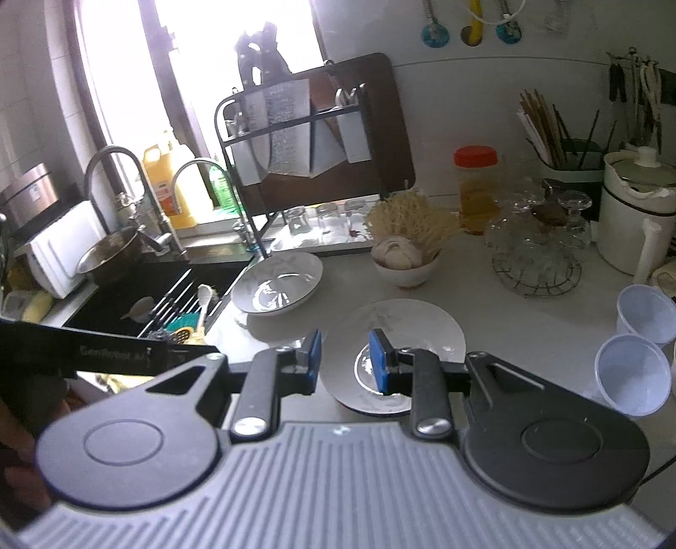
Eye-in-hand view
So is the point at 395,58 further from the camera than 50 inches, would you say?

no

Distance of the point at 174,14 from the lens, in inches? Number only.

24.9

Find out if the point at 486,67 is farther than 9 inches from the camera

yes

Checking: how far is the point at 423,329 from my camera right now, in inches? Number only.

16.4

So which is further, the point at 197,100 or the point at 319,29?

point at 197,100

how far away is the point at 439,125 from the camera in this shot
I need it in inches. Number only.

23.4

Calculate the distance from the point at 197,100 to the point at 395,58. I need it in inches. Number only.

25.1

